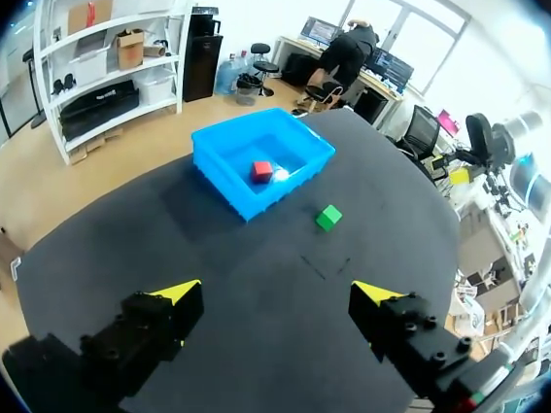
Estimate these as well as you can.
Which one is more in the foreground, the surface at column 282, row 271 or the surface at column 114, row 176?
the surface at column 282, row 271
Which one is more in the foreground, the surface at column 167, row 96 or the surface at column 296, row 213?
the surface at column 296, row 213
Which one is more in the foreground, the surface at column 444, row 258 or the surface at column 379, row 129?
the surface at column 444, row 258
How far does the camera sit from the surface at column 422, row 80?
190.8 cm
I'm wondering how far the surface at column 167, row 96 is from the surface at column 379, row 129.
261.9 cm
